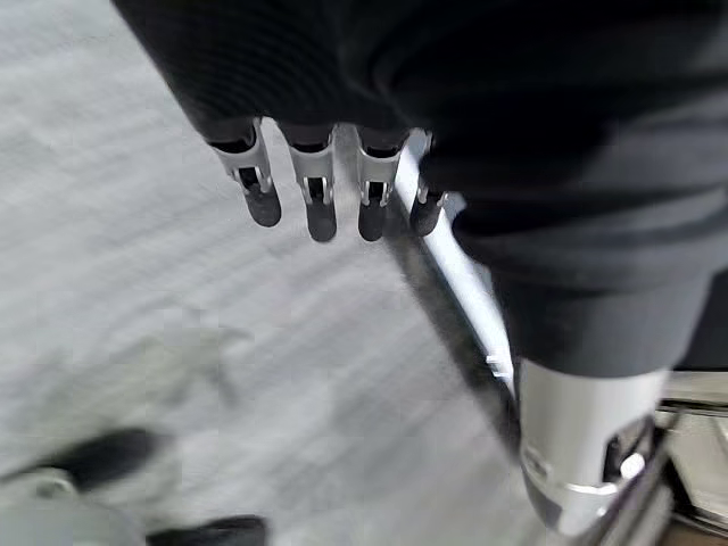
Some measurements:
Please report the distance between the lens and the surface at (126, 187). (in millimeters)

538mm.

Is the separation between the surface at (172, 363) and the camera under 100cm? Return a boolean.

True

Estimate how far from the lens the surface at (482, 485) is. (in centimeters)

73.0cm.

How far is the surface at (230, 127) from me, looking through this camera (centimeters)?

10.4cm.

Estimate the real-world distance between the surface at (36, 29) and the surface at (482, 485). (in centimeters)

108.8cm.

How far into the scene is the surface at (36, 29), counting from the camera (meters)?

0.514m.

